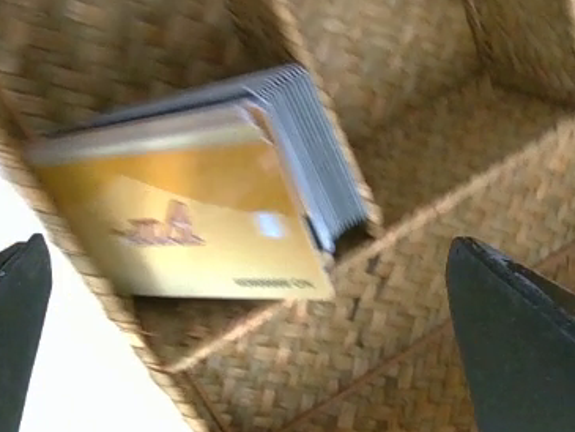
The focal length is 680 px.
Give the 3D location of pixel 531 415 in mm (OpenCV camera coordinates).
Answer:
(37, 30, 109)

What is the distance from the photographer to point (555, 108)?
0.786 ft

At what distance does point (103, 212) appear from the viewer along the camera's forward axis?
0.662ft

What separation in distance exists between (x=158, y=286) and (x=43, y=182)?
0.159 feet

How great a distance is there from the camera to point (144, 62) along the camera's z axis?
22.9 centimetres

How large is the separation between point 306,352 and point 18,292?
0.616 feet

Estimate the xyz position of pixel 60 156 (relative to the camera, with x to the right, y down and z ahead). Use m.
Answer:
(-0.067, -0.017, 0.196)

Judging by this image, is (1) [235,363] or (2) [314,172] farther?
(1) [235,363]

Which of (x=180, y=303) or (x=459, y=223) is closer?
(x=180, y=303)

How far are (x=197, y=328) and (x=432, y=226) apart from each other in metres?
0.127

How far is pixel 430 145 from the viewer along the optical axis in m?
0.251

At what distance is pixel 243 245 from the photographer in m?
0.191

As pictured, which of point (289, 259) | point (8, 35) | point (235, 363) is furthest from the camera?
point (235, 363)

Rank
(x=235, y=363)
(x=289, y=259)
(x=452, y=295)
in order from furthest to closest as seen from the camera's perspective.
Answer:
1. (x=235, y=363)
2. (x=289, y=259)
3. (x=452, y=295)

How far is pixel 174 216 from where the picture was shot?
0.193 m

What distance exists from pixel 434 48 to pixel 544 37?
4.7cm

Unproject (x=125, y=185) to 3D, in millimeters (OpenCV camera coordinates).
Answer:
(-46, -9, 192)

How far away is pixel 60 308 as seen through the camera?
0.253 meters

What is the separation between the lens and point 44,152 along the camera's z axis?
7.89 inches

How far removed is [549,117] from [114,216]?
14.9cm

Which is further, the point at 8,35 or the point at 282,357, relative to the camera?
the point at 282,357

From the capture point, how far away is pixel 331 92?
257 mm

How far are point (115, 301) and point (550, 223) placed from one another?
212 mm
